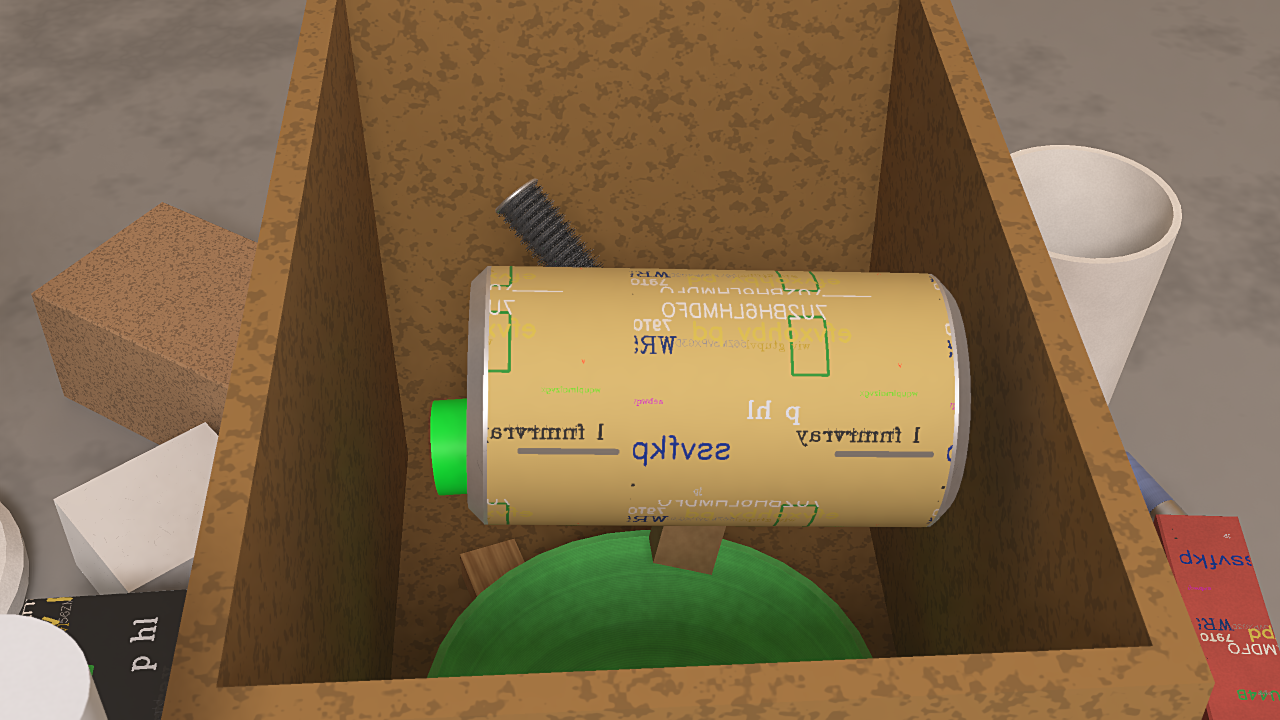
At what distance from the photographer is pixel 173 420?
0.66m

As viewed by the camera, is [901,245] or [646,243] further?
[646,243]

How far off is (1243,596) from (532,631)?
23.7 cm

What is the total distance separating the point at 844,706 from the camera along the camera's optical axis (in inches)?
12.27

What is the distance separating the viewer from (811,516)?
0.41m

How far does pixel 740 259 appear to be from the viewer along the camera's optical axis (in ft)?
2.00

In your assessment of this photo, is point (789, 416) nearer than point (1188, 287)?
Yes

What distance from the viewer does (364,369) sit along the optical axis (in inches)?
21.38

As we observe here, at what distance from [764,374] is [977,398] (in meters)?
0.09

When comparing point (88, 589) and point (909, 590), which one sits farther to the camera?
point (88, 589)

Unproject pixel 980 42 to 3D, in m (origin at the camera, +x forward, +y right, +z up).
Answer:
(0.913, 0.190, 0.177)

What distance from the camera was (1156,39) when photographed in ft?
3.00

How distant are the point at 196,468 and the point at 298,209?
0.22 m

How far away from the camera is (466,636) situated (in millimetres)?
550

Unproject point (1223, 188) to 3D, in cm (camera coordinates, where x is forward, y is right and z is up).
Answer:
(80.8, 28.8, 8.5)

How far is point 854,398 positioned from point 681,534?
0.17 m

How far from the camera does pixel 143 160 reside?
32.69 inches
